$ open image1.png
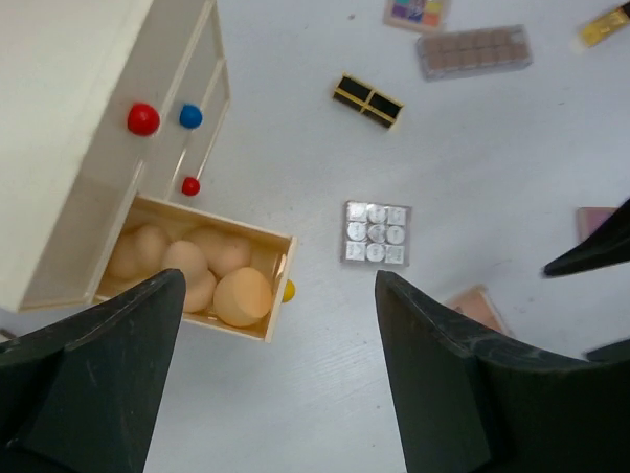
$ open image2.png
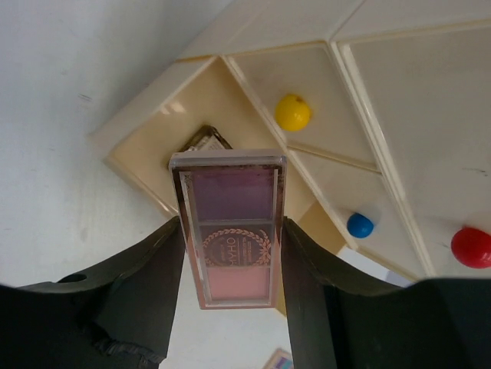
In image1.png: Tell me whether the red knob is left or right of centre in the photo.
left
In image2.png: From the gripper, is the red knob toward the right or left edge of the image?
right
